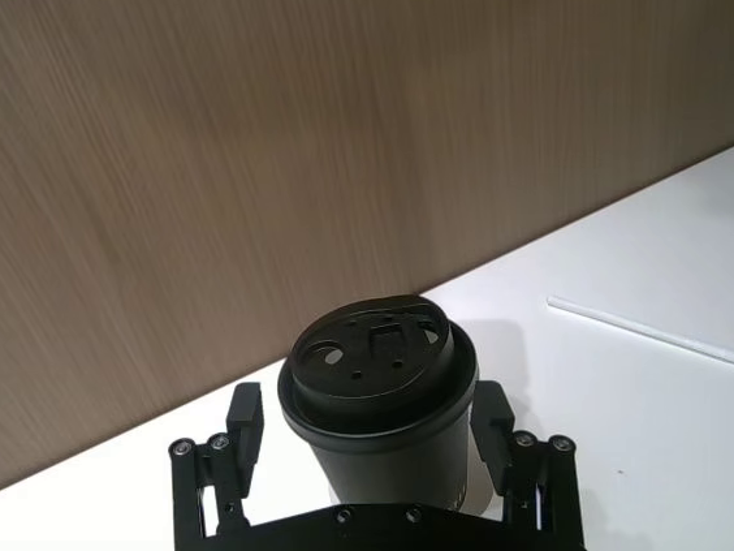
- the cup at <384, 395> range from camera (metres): 0.191
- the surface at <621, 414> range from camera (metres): 0.296
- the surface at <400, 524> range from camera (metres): 0.116
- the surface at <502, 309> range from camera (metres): 0.410
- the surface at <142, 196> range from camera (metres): 0.322
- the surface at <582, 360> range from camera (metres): 0.342
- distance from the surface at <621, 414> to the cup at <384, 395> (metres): 0.179
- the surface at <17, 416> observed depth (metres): 0.330
